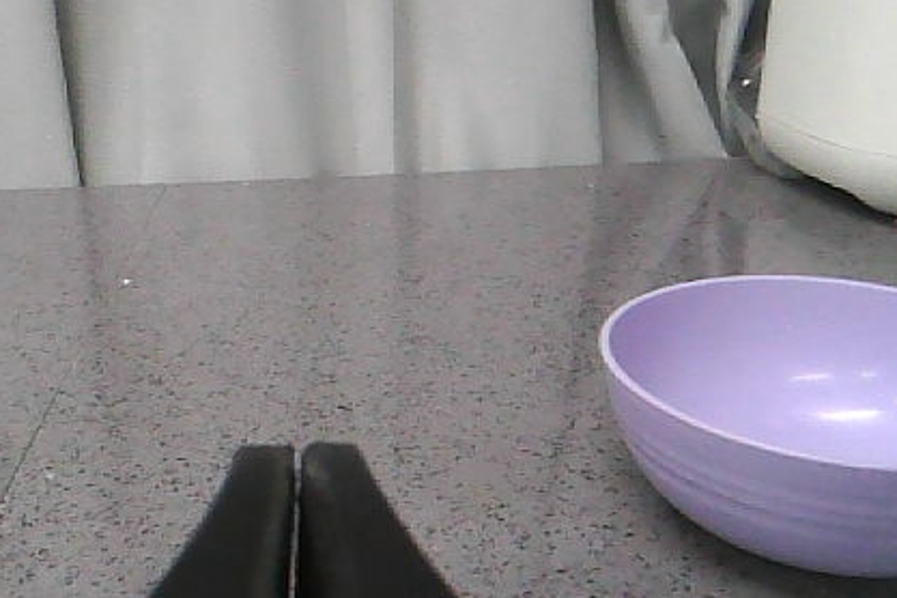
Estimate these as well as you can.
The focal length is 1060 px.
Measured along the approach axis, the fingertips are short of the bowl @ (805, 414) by 22.0 centimeters.
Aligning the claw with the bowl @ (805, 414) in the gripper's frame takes 17.7 centimeters right and 11.2 centimeters down.
